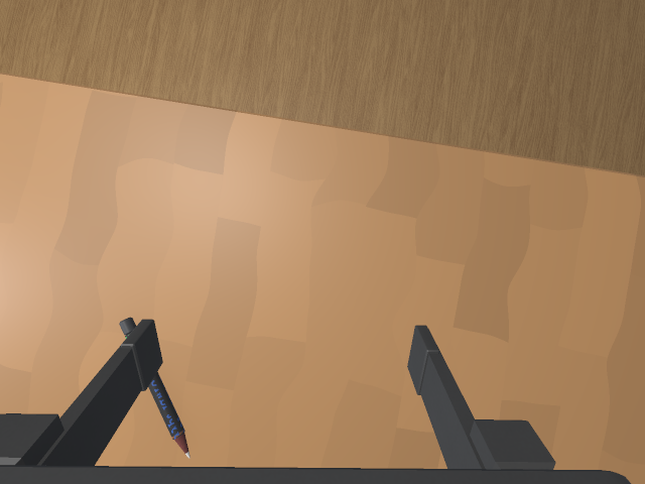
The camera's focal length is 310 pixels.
(1) what is distance between pixel <489, 64> and the pen at <162, 399>
Use m. Just the number.
Solution: 1.104
(2) what is distance between pixel <273, 68> and pixel <485, 406>
Use m. Just the number.
Solution: 0.978
(3) what is distance between pixel <326, 199> and pixel <438, 125>
Use m. Just the number.
Solution: 0.822
(4) what is distance between pixel <385, 136> and pixel <89, 310>
Use m. Just the number.
Solution: 0.235
(5) Depth reading at the pen at <162, 399> in m? Just the number.
Solution: 0.202
(6) Ranking pixel <438, 125> and pixel <89, 310> by distance from the camera, which comes out farther?
Solution: pixel <438, 125>
(7) How far away from the viewer does pixel <273, 68> sit in m? Just the number.
Solution: 0.917
